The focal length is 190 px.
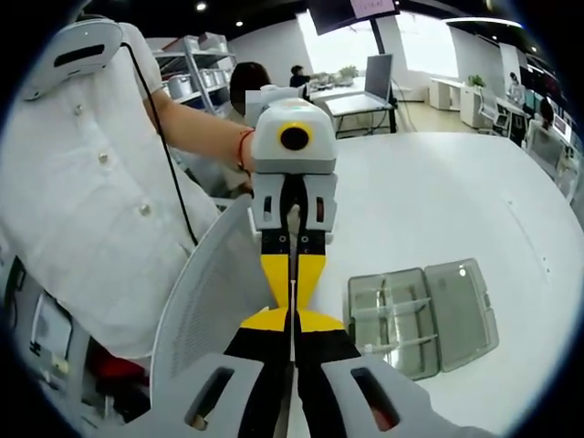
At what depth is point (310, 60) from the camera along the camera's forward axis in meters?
3.251

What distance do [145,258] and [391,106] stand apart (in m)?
0.893

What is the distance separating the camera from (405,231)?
33.3 centimetres

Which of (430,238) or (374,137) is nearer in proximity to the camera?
(430,238)

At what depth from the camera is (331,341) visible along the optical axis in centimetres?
7.1

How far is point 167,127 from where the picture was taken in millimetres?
264

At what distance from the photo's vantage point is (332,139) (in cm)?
14.5

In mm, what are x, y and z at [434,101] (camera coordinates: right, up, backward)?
(3203, 2752, -2808)

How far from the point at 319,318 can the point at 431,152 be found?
66.8 cm

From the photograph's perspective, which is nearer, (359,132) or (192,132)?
(192,132)

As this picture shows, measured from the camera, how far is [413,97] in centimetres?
324.6

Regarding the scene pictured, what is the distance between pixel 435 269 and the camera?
22.7 centimetres

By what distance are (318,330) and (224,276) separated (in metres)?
0.208

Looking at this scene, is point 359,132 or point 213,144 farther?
point 359,132

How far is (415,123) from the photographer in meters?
2.407

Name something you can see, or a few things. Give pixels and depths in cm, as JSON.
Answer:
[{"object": "box", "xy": [391, 319], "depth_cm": 23.1}]

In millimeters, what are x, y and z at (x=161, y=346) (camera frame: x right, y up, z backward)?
(-143, -134, -142)

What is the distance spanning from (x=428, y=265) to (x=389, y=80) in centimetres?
71.1
